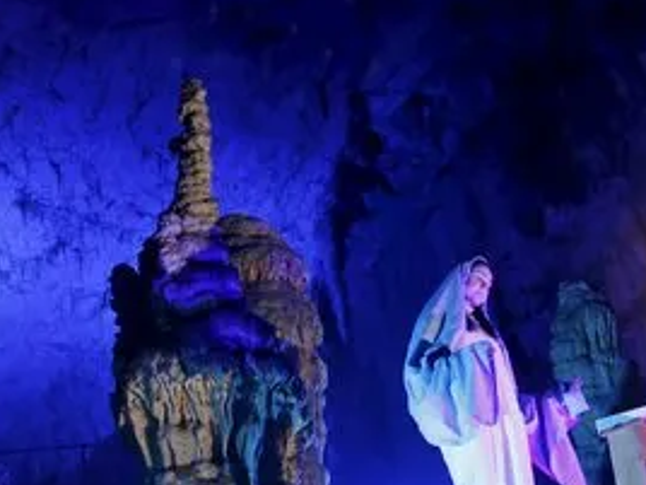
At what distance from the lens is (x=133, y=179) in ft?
62.9

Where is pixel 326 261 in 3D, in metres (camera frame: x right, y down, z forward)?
(0.09, 0.46, 21.80)

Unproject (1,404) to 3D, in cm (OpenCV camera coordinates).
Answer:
(-722, 365, 2150)

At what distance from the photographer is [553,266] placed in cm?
1917

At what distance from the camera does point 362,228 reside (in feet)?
71.9

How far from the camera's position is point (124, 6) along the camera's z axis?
17.2m

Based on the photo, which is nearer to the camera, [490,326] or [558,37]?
[490,326]

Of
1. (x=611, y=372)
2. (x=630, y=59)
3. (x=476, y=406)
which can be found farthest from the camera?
(x=630, y=59)

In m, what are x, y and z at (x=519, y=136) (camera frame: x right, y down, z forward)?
(4.01, -2.14, 19.55)

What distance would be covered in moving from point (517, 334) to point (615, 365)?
236 inches

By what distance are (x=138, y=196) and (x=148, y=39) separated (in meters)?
3.30

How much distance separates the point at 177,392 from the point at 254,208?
9.36 meters

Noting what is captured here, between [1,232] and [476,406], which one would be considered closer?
[476,406]

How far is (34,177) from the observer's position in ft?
61.3

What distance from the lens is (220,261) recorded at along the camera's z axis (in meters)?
13.1

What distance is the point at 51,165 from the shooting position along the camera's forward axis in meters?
18.6

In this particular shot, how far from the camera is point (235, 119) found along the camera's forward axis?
62.7 ft

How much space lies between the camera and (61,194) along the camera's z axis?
19.1m

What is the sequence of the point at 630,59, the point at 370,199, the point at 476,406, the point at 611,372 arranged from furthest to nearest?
the point at 370,199 > the point at 630,59 > the point at 611,372 > the point at 476,406

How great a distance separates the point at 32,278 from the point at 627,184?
12.1 metres

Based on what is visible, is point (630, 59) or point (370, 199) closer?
point (630, 59)

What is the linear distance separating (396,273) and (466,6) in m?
6.33

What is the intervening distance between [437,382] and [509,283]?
13.0 metres
